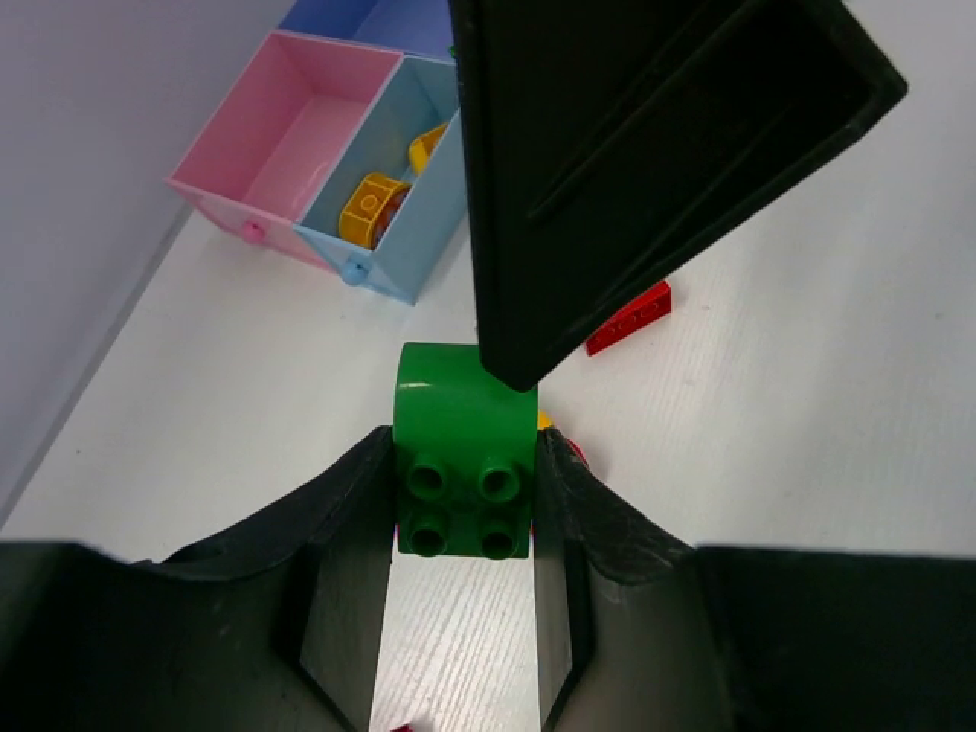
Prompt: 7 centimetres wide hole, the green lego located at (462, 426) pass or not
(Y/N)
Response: Y

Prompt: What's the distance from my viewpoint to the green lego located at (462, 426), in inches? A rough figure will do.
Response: The green lego located at (462, 426) sits about 5 inches away.

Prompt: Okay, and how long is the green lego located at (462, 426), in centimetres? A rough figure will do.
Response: Estimated 5 centimetres.

